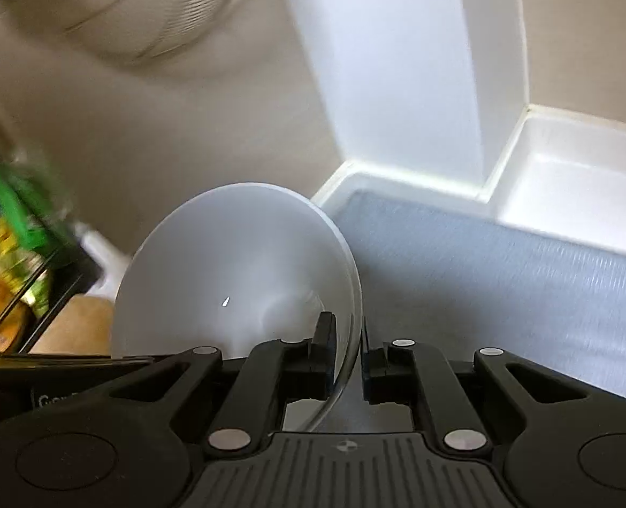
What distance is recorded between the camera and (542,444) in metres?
0.05

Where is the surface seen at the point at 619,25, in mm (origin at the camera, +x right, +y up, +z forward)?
(252, 193, 222)

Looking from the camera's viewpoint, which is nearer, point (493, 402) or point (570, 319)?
point (493, 402)

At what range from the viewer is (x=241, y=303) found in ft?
0.59

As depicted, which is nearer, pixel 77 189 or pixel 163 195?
pixel 77 189

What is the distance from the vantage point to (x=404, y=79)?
10.49 inches

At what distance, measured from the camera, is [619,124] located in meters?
0.29

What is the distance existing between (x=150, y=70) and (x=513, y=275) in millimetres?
298

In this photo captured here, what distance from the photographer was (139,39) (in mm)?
203

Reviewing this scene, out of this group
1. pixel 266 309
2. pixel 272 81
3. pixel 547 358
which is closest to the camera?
pixel 266 309

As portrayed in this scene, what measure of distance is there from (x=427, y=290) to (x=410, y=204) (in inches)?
3.51

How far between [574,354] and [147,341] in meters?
0.26

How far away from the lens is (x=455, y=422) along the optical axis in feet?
0.20

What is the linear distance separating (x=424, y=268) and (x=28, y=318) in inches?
20.74

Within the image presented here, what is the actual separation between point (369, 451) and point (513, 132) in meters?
0.35

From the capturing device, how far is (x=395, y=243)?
13.57 inches

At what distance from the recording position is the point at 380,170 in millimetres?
355

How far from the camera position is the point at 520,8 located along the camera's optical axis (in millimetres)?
270

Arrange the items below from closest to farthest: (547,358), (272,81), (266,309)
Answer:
(266,309) < (547,358) < (272,81)

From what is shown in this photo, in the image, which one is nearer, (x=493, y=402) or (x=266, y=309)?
(x=493, y=402)

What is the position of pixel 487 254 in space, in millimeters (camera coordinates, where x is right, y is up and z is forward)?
(140, -1, 302)

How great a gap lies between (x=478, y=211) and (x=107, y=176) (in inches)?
11.13

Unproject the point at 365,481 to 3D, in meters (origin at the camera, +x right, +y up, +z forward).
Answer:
(0.006, -0.032, 0.050)
